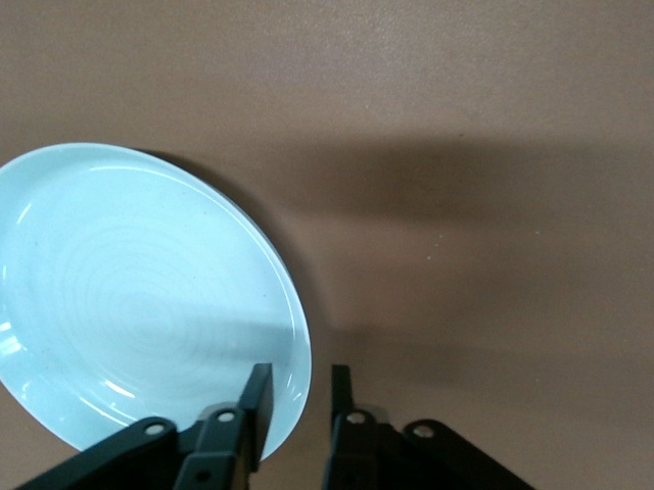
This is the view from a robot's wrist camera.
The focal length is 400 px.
Question: Does the end effector have to travel left to line up with the plate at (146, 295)?
A. No
B. Yes
Answer: B.

Question: What is the forward (approach-axis) distance from the jaw tips to the plate?
A. 4 centimeters
B. 2 centimeters
Answer: A.

